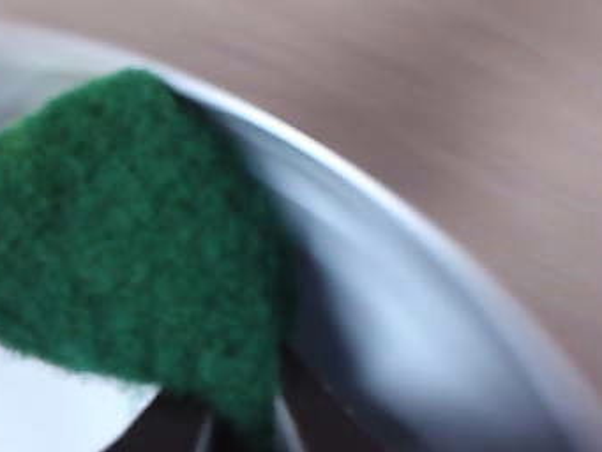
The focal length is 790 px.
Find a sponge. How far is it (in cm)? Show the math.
Pixel: (101, 237)
Endpoints: (57, 364), (165, 84)
Apparent span = sqrt((165 - 57)^2 + (364 - 84)^2) = 300 px
True span: about 4.6 cm
Distance = focal length * true span / apparent span = 790 * 4.6 / 300 = 12.1 cm
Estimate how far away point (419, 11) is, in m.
0.402
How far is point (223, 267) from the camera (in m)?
0.118
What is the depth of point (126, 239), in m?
0.118
